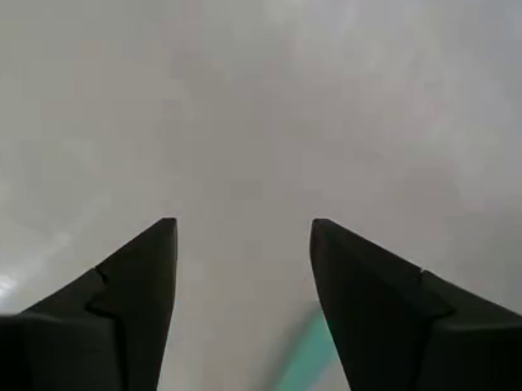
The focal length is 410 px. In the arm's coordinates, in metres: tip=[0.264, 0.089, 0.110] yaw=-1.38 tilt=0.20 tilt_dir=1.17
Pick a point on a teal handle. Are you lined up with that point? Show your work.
Teal handle: at (305, 343)
Where the gripper would land: (262, 148)
Offset right in the image ≈ 0.030 m
Offset up in the image ≈ -0.119 m
Image right, in the arm's axes = (cos(yaw), sin(yaw)) = (cos(-1.38), sin(-1.38)) = (0.190, -0.982)
Image up, in the arm's axes = (-sin(yaw), cos(yaw)) = (0.982, 0.190)
Move = offset right × image right + offset up × image up = 0.030 × (0.190, -0.982) + (-0.119) × (0.982, 0.190) = (-0.111, -0.052) m
New position = tip + move = (0.264, 0.089) + (-0.111, -0.052) = (0.153, 0.037) m
Length of the move = √((-0.111)² + (-0.052)²) = 0.123 m
Lined up (within 0.02 m)? 0.123 ≥ 0.02, so no
